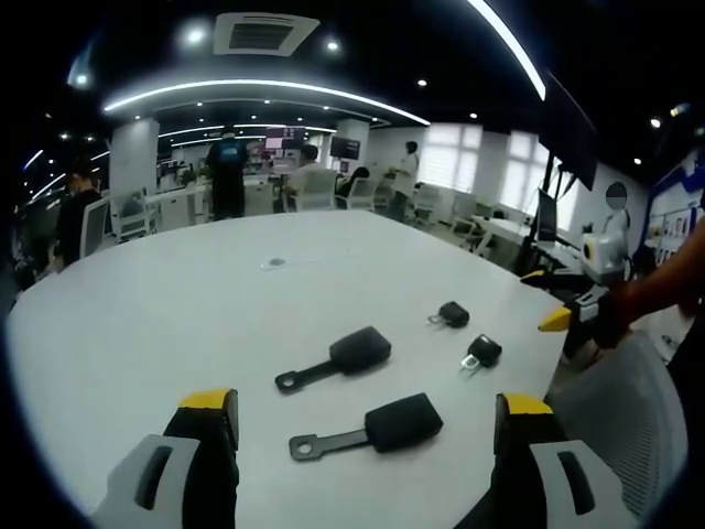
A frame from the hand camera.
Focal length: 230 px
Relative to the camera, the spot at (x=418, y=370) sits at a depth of 30.9 centimeters.
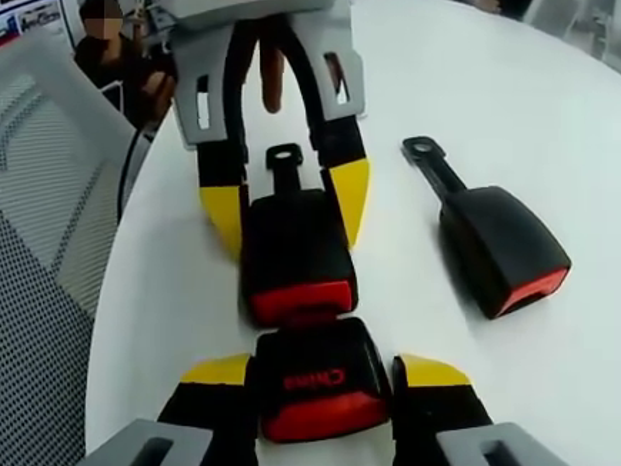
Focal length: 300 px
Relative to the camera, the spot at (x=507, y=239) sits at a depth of 12.6 centimeters.
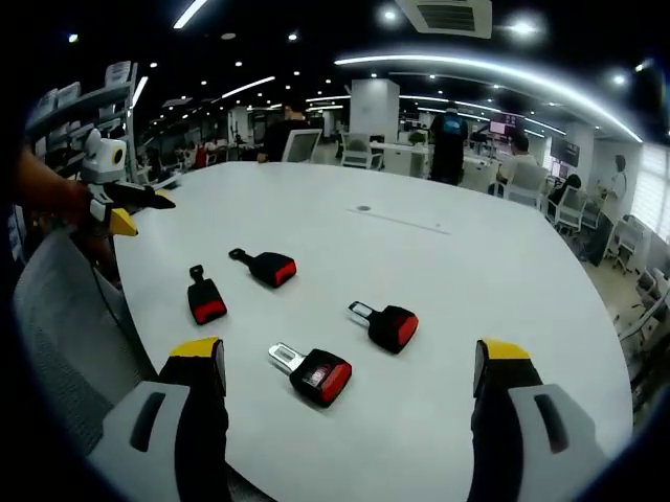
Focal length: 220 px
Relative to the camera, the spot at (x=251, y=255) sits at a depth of 40.9 centimeters.
